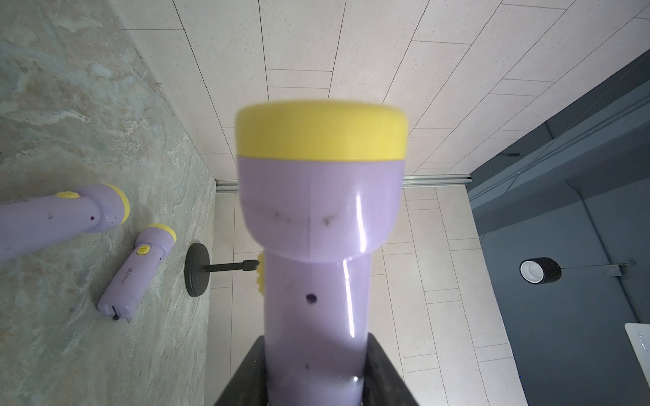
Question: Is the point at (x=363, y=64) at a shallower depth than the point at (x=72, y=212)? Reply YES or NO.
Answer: NO

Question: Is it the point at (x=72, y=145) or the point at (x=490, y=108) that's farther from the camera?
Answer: point at (x=490, y=108)

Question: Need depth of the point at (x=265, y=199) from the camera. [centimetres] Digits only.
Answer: 6.1

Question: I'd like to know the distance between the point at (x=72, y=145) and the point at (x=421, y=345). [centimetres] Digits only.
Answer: 87.3

